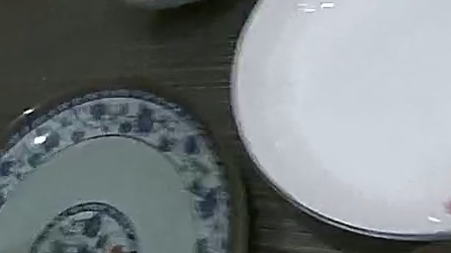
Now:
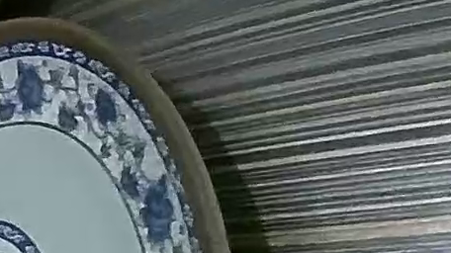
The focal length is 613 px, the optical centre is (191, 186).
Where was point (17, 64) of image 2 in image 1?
out of view
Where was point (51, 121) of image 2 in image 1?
out of view
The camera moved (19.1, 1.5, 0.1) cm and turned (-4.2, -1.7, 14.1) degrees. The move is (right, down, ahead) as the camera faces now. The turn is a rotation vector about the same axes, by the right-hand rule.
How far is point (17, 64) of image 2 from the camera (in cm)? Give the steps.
Same point in image 1: out of view, so can't triangulate
Depth by eye ≈ 16.6 cm
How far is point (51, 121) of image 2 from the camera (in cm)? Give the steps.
Same point in image 1: out of view, so can't triangulate
Depth by eye ≈ 15.9 cm
